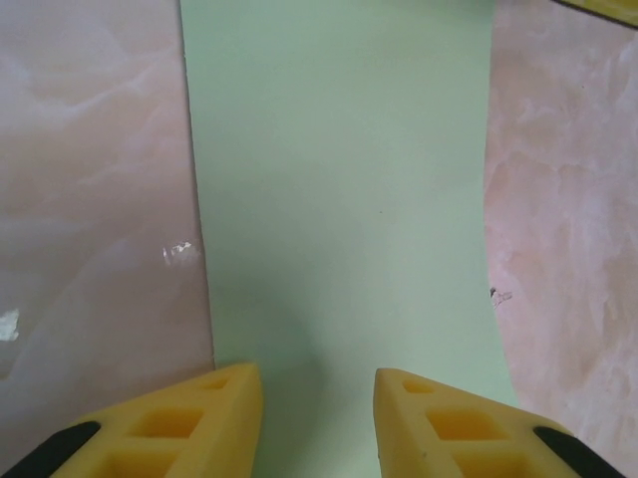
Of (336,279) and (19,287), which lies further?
(336,279)

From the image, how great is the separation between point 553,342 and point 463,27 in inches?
4.84

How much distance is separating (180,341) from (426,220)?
0.262 ft

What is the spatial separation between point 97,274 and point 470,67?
132 mm

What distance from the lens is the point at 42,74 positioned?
7.7 cm

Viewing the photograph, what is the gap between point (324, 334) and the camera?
0.105m

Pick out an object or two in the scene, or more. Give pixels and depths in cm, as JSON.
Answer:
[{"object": "paper", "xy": [339, 189], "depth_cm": 10.9}]

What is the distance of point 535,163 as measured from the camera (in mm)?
151

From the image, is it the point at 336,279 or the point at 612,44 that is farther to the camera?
the point at 612,44

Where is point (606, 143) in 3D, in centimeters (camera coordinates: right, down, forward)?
(13.4, -4.5, 17.7)

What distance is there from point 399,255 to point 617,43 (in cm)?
17.0

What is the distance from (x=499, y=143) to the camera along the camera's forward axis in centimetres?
14.2

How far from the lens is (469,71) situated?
0.135 meters

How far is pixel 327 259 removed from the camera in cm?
10.6

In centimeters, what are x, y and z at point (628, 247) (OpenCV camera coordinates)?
(14.9, 0.2, 18.3)

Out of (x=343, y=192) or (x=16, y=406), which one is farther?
(x=343, y=192)

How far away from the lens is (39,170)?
0.250 feet

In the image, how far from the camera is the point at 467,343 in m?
0.130
